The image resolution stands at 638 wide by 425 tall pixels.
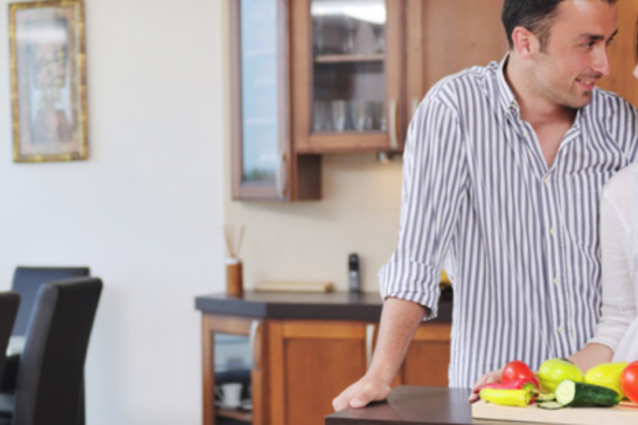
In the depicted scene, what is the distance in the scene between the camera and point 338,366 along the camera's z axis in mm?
4960

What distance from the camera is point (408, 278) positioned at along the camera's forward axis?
7.81ft

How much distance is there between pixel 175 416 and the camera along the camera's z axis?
572cm

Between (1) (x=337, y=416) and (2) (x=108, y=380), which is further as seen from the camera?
(2) (x=108, y=380)

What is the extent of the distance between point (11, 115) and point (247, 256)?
1384 mm

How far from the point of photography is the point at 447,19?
5.04m

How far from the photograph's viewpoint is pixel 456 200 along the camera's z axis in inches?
99.7

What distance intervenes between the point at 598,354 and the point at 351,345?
2.61 meters

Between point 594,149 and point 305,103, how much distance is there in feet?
9.02

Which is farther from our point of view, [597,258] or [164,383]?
[164,383]

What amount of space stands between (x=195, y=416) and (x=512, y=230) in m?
3.39

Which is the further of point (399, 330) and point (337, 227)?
point (337, 227)

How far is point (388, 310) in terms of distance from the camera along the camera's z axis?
238 centimetres

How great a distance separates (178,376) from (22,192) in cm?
118

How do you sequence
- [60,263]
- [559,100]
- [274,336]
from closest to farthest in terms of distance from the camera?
1. [559,100]
2. [274,336]
3. [60,263]

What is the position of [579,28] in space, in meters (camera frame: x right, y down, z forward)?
(0.50, -0.36, 2.45)

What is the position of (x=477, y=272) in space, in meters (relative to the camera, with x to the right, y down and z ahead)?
(0.32, 0.12, 2.60)

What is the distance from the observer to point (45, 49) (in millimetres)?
5894

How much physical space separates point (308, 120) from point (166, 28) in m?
0.95

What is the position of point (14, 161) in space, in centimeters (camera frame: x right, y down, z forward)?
(-145, -24, 600)

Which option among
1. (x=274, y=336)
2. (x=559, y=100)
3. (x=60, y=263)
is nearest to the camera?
(x=559, y=100)

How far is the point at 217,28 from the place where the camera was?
5622 mm

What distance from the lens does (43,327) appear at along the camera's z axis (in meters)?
4.42
